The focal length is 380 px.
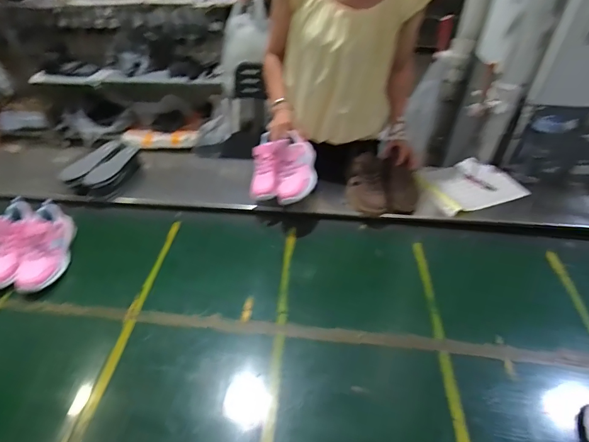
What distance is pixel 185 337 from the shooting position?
810mm

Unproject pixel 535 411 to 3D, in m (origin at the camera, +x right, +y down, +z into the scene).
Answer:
(0.422, 0.337, 0.723)

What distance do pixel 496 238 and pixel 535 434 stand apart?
49.5 cm

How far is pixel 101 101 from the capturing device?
2297 mm

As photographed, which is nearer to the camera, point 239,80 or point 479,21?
point 479,21

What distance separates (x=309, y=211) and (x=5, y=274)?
2.611 ft

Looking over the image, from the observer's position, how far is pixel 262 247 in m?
1.026

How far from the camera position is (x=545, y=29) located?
1.023m

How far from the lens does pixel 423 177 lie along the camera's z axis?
1.278 m

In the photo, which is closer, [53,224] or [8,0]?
[53,224]

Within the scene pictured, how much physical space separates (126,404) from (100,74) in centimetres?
203.6

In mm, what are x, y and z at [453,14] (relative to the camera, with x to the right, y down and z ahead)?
(534, -703, 1363)

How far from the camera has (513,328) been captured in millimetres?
942

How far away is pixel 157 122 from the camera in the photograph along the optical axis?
2389mm

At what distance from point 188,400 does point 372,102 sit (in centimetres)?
87.7

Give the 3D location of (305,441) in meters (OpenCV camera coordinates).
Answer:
(0.018, 0.396, 0.692)

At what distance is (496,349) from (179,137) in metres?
2.043

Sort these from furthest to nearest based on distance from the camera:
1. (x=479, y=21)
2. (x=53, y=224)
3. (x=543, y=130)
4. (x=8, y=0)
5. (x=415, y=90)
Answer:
1. (x=8, y=0)
2. (x=415, y=90)
3. (x=479, y=21)
4. (x=543, y=130)
5. (x=53, y=224)

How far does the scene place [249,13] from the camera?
1.802 m

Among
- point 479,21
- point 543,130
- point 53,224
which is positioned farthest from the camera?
point 479,21

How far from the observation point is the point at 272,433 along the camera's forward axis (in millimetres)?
687

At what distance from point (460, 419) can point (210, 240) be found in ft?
2.251

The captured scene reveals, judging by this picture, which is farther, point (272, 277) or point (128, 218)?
point (128, 218)
